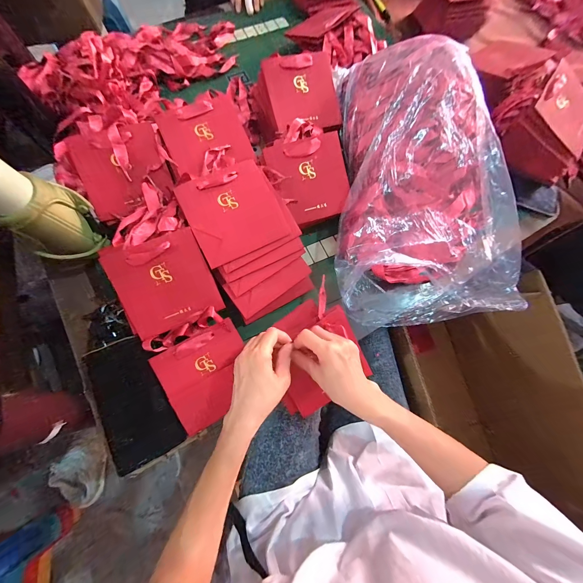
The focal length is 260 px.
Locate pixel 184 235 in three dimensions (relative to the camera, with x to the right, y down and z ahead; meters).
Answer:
(-0.163, -0.085, 0.389)

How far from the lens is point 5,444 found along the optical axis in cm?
77.4

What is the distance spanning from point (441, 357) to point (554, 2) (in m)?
1.10

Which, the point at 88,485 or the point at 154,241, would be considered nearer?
the point at 154,241

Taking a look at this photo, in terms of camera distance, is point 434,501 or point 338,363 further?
point 434,501

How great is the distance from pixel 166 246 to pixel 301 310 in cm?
23.4

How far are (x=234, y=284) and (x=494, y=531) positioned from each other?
1.455 feet

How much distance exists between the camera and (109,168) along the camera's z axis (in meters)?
0.44

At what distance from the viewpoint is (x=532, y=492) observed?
297mm

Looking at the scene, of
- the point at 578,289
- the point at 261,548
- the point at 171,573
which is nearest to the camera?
the point at 171,573

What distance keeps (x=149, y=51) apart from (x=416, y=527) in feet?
3.21

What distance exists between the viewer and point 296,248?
0.43 m

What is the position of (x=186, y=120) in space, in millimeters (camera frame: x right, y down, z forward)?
(-183, -297, 445)

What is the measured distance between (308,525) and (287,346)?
0.862 ft

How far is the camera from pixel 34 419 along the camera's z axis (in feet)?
2.69

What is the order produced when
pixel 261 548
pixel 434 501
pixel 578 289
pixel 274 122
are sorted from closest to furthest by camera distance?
pixel 261 548, pixel 434 501, pixel 274 122, pixel 578 289

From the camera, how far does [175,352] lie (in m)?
0.40

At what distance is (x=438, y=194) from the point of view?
447 millimetres

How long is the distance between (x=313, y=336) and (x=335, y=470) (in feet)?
0.86

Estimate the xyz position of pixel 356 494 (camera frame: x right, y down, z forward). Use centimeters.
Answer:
(10.2, 31.8, 40.0)

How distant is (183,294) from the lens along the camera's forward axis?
0.41m

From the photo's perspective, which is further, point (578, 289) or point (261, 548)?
point (578, 289)

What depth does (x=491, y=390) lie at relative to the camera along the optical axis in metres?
0.82
